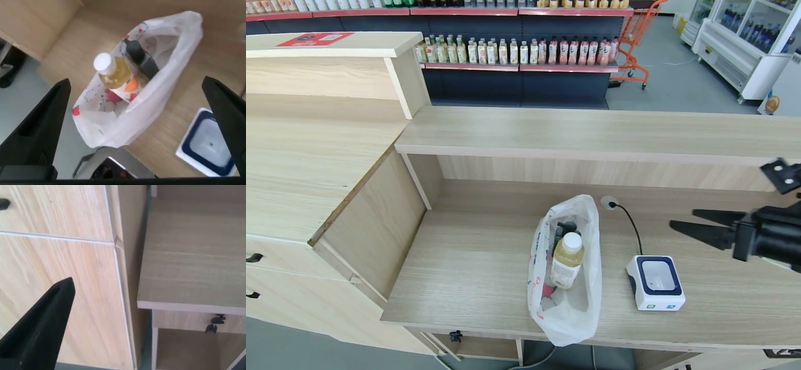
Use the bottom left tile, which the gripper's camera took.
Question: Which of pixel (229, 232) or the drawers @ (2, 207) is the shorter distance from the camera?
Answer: drawers @ (2, 207)

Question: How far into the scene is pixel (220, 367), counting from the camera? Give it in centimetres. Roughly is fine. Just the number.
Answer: 95

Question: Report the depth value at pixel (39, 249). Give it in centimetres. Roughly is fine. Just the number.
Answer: 48

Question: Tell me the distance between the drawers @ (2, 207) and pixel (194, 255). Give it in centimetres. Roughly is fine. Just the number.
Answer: 37

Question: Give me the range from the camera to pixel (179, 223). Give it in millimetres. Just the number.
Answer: 609

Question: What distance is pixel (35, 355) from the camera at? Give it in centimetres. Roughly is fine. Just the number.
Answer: 9

